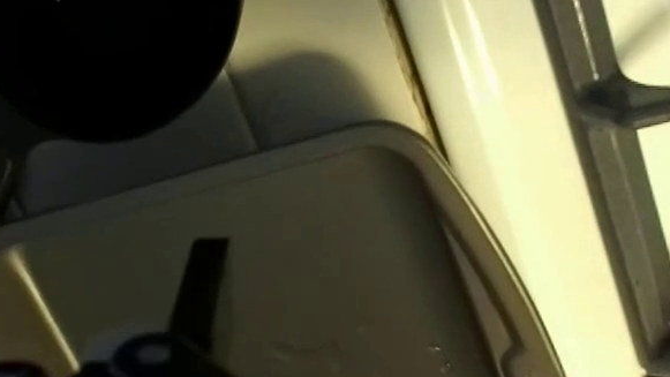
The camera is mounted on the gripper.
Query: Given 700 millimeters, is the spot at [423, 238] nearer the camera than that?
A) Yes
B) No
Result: A
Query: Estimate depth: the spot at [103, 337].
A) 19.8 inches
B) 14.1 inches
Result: B
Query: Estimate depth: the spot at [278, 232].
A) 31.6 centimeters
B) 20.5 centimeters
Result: A
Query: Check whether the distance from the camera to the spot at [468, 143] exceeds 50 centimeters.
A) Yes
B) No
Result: B
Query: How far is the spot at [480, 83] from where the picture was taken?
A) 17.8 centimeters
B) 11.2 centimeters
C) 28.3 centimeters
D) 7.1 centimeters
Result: C
